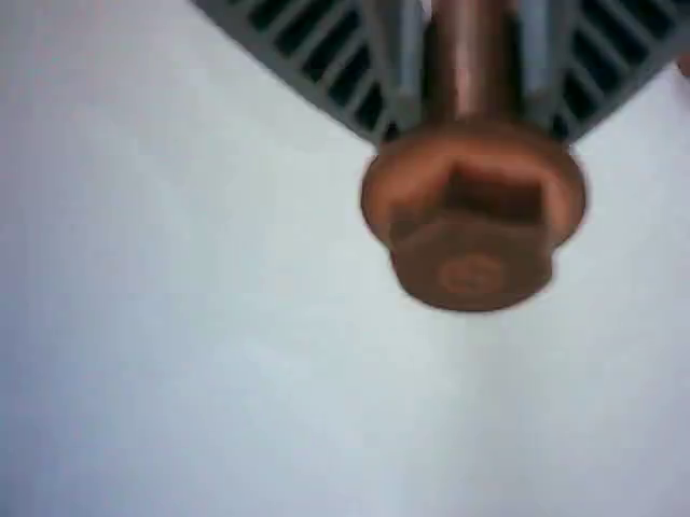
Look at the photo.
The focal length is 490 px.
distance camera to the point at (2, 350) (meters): 0.213
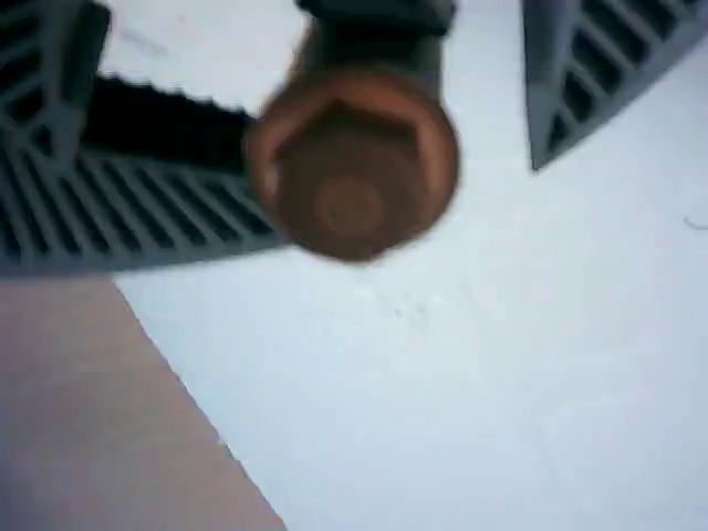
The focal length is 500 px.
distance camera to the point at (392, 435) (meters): 0.265
